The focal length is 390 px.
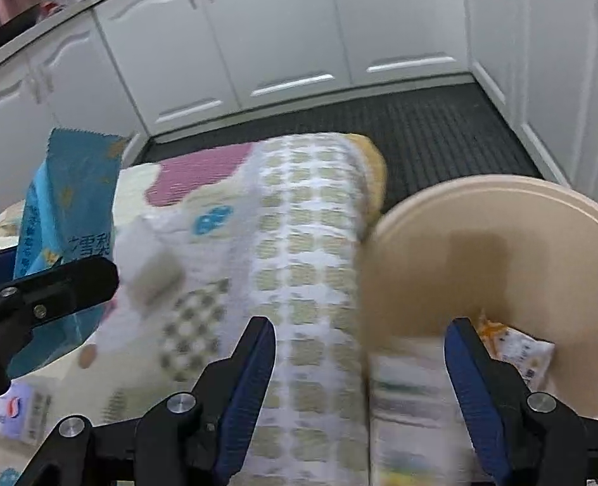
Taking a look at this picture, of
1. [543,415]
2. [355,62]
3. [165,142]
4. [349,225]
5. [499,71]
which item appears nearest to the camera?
[543,415]

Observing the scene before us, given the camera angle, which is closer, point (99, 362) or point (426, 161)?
point (99, 362)

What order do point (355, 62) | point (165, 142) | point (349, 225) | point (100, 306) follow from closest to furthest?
point (100, 306) < point (349, 225) < point (355, 62) < point (165, 142)

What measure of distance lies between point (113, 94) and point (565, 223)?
157.3 cm

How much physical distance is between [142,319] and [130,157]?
1.413 meters

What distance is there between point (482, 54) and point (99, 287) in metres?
1.359

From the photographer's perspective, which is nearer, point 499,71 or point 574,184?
point 574,184

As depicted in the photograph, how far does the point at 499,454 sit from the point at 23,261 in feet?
0.575

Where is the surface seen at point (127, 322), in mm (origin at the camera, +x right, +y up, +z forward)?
(-126, -58, 262)

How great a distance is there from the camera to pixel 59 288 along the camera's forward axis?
12.2 cm

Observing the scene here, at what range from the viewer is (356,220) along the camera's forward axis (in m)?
0.284

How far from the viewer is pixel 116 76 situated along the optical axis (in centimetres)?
138.4

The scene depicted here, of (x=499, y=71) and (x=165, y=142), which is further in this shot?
(x=165, y=142)

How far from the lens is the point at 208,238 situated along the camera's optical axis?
0.975 feet

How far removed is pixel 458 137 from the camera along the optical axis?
111.7cm

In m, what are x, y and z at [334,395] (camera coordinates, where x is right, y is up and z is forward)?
(0.017, -0.079, 0.190)

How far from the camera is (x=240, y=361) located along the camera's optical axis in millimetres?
97

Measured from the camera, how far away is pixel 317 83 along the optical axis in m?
1.407

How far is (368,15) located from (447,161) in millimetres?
615

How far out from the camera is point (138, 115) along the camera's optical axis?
1546mm

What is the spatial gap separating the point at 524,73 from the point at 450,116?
409 millimetres

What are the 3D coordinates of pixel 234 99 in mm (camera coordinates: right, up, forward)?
(-272, 570, 1483)

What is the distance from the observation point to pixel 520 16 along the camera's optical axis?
0.722 metres
